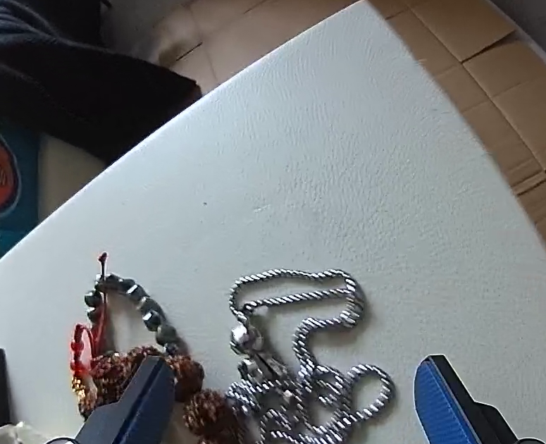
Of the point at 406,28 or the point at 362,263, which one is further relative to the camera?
the point at 406,28

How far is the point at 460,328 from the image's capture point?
0.134 metres

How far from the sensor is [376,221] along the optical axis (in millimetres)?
162

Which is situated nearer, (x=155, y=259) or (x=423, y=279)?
(x=423, y=279)

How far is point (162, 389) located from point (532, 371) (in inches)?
4.49

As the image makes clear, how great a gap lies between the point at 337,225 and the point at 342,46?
9.3 cm

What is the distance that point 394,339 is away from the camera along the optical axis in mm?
144

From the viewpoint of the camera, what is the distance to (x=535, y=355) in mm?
118

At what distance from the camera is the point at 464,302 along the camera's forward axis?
5.38 inches

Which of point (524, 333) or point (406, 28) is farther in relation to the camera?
point (406, 28)

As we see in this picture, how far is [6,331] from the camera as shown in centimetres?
25.5

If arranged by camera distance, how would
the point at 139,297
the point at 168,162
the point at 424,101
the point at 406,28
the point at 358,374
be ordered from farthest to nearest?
1. the point at 406,28
2. the point at 168,162
3. the point at 139,297
4. the point at 424,101
5. the point at 358,374

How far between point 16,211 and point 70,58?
30.0cm

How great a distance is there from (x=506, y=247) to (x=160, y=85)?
0.840 m

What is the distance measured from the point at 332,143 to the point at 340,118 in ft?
0.041

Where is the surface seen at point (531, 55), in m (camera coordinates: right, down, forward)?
(0.436, -0.294, 0.608)

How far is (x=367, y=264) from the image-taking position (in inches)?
6.25

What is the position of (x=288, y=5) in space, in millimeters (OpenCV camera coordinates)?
(32, -499, 911)

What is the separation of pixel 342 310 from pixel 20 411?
0.218 meters

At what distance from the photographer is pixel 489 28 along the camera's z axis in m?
0.661

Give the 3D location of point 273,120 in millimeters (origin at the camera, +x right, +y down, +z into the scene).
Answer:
(0, -48, 203)

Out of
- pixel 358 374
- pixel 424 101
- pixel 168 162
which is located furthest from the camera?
pixel 168 162

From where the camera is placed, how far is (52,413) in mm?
210
